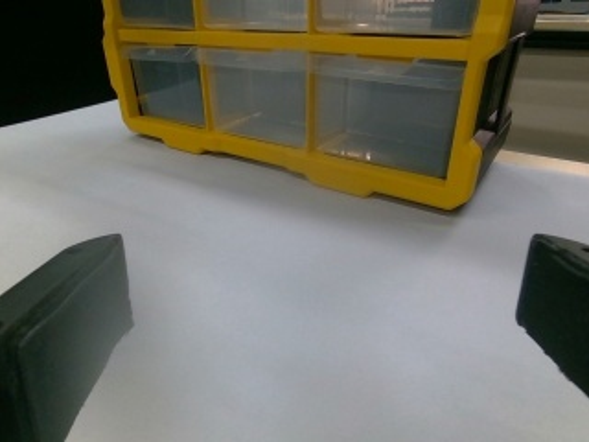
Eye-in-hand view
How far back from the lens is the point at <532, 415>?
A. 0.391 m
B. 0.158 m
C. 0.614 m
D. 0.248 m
B
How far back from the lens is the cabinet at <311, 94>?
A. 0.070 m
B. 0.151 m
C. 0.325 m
C
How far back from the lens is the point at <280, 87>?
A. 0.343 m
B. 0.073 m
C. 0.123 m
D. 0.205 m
A
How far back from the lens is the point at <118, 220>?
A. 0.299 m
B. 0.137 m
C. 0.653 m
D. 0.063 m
A
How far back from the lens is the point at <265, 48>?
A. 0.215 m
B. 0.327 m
B
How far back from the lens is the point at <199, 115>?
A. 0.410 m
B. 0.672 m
A
